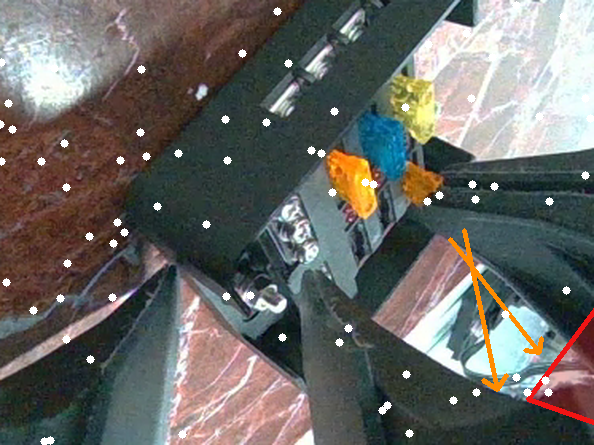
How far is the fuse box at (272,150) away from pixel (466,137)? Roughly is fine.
17 cm
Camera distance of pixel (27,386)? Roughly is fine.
7 cm
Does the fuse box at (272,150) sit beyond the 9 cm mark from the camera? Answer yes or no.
yes
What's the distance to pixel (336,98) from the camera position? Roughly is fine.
13 cm
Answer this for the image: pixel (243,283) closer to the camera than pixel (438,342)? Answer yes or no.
yes
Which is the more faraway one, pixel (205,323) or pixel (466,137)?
pixel (466,137)
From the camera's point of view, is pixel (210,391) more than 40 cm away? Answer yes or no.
no
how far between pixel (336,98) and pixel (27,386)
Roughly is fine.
8 cm
